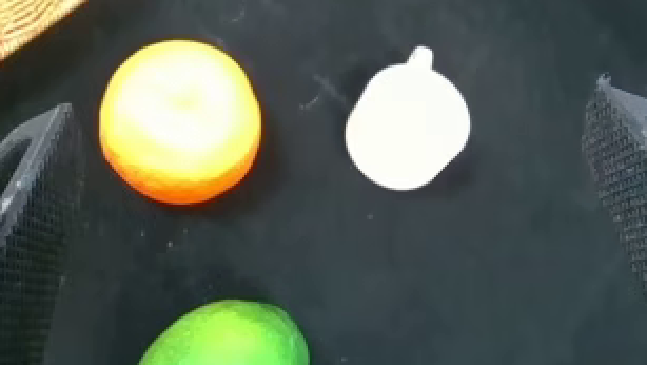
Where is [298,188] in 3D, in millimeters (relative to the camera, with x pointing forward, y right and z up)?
(343, -13, -3)

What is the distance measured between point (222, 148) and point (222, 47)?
0.09 metres

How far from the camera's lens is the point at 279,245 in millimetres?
328

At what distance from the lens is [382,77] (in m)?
0.34

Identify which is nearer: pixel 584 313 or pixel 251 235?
pixel 251 235

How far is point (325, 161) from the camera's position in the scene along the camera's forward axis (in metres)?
0.35

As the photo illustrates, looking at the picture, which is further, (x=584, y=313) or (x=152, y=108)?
(x=584, y=313)

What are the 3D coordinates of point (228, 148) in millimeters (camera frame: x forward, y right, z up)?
(294, -42, 15)

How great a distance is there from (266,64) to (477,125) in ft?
0.40

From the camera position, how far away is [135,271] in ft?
1.01

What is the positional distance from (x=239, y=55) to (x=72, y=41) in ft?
0.29

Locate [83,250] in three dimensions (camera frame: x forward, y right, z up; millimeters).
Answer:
(306, -110, -31)

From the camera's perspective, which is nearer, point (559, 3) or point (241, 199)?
point (241, 199)

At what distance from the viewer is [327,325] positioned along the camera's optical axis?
318mm

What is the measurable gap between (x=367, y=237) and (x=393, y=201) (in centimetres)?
2.5

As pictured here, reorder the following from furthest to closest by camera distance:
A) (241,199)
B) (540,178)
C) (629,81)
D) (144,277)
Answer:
(629,81), (540,178), (241,199), (144,277)

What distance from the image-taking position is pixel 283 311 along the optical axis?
0.28 meters

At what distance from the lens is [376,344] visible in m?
0.32

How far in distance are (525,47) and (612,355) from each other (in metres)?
0.18

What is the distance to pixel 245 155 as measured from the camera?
30.4 centimetres

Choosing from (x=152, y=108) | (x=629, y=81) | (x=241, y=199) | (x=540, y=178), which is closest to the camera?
(x=152, y=108)

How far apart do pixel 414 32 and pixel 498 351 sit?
18.4 cm

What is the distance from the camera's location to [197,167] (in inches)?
11.38
